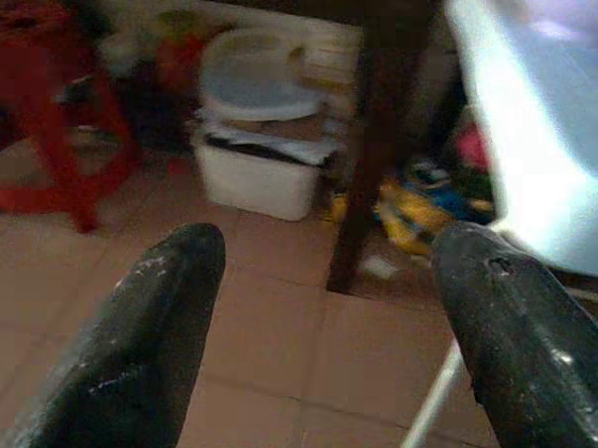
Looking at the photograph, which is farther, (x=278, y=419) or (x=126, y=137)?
(x=126, y=137)

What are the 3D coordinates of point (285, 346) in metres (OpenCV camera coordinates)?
(-0.028, 0.250, 0.826)

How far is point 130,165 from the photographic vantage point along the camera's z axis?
103.3 cm

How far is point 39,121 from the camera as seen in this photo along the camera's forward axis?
2.689 feet

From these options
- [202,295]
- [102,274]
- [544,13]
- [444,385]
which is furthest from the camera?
[102,274]

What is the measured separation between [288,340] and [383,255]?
1.059 feet

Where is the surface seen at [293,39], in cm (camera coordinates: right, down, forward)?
(-1.6, -51.0, 111.1)

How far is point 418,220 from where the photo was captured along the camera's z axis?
0.863 meters

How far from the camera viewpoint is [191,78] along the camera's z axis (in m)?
1.070

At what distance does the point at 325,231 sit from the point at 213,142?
0.350 meters

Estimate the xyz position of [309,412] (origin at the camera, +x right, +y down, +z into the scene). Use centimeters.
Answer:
(2.0, 35.0, 75.0)

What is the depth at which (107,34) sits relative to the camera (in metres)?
1.071

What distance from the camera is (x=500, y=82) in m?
0.262

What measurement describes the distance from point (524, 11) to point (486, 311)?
0.306 metres

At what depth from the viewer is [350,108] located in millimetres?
994

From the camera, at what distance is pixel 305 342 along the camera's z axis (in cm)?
83.6

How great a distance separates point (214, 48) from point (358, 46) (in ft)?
1.276

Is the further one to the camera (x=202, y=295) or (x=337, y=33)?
(x=337, y=33)

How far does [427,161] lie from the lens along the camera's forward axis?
91.7 cm

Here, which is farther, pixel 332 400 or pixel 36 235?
pixel 36 235

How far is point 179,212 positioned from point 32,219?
347 mm

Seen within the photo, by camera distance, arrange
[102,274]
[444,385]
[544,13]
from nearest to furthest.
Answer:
[544,13], [444,385], [102,274]

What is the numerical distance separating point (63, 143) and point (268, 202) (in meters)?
0.458
